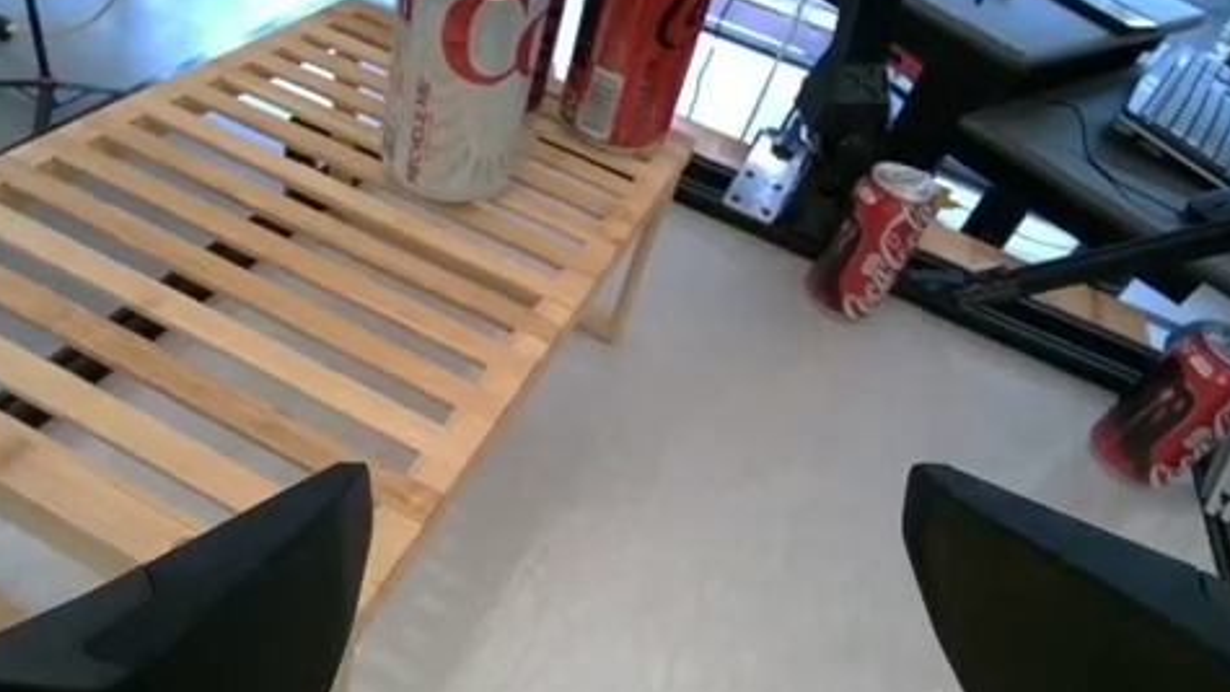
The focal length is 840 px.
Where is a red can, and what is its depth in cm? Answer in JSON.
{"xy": [1207, 384], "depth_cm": 58.0}
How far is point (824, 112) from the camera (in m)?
0.70
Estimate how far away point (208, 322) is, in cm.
32.1
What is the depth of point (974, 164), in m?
0.97
